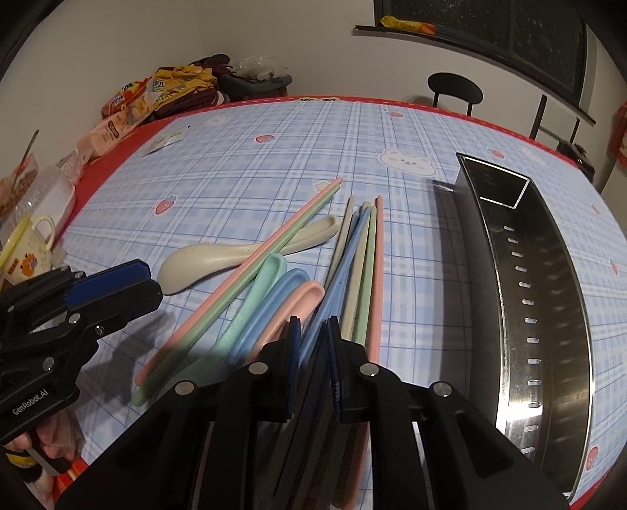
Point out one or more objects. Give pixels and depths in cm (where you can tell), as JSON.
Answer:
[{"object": "blue chopstick", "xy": [352, 252], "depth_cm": 16.5}, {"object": "mug", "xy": [36, 243]}, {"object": "long steel holder", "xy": [548, 313]}, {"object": "pink chopstick", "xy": [243, 266], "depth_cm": 15.7}, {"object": "cream spoon", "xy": [204, 259], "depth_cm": 15.8}]

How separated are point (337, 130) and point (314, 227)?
0.661 ft

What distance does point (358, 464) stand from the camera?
86mm

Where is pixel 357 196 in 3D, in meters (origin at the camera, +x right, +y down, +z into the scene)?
(0.041, -0.058, 0.209)

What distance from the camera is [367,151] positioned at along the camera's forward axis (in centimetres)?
25.8

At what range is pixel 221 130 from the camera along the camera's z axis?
344mm

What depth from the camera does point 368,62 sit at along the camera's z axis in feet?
2.674

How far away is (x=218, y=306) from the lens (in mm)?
146

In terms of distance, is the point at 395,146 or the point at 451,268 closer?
the point at 451,268

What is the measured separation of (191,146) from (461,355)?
0.421 m

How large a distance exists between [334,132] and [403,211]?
0.175 m

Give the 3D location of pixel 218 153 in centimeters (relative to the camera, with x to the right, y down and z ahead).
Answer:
(-12.7, -14.6, 28.8)

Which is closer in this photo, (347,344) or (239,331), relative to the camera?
(347,344)

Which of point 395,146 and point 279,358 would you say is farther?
point 395,146

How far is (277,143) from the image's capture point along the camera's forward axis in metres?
0.285

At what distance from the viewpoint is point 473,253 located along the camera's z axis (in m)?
0.146

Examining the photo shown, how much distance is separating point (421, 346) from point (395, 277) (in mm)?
50

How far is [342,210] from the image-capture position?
0.199 metres
